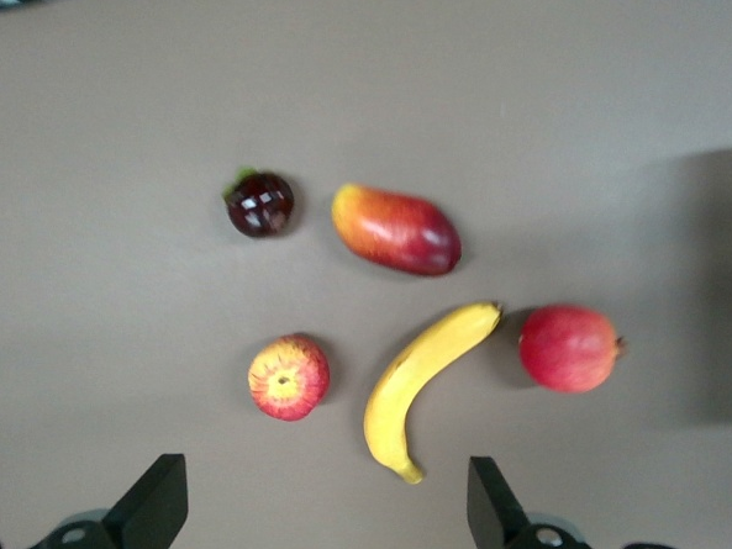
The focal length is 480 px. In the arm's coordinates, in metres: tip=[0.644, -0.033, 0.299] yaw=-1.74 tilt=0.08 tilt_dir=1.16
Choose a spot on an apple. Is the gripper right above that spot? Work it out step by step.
Apple: pixel (288, 371)
Where the gripper would land: (371, 342)
Offset right in the image ~ -0.068 m
Offset up in the image ~ -0.015 m
Image right, in the arm's axes = (cos(yaw), sin(yaw)) = (cos(-1.74), sin(-1.74)) = (-0.168, -0.986)
Image up, in the arm's axes = (-sin(yaw), cos(yaw)) = (0.986, -0.168)
Move = offset right * image right + offset up * image up = -0.068 * (-0.168, -0.986) + (-0.015) * (0.986, -0.168) = (-0.003, 0.070) m
New position = tip + move = (0.644, -0.033) + (-0.003, 0.070) = (0.641, 0.037) m
Length of the move = sqrt((-0.003)**2 + 0.070**2) = 0.070 m
Lined up (within 0.02 m)? 0.070 >= 0.02, so no
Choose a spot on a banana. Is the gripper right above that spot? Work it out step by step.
Banana: pixel (469, 325)
Where the gripper would land: (371, 342)
Offset right in the image ~ 0.089 m
Offset up in the image ~ 0.020 m
Image right, in the arm's axes = (cos(yaw), sin(yaw)) = (cos(-1.74), sin(-1.74)) = (-0.168, -0.986)
Image up, in the arm's axes = (-sin(yaw), cos(yaw)) = (0.986, -0.168)
Move = offset right * image right + offset up * image up = 0.089 * (-0.168, -0.986) + 0.020 * (0.986, -0.168) = (0.005, -0.091) m
New position = tip + move = (0.644, -0.033) + (0.005, -0.091) = (0.649, -0.124) m
Length of the move = sqrt(0.005**2 + (-0.091)**2) = 0.091 m
Lined up (within 0.02 m)? 0.091 >= 0.02, so no
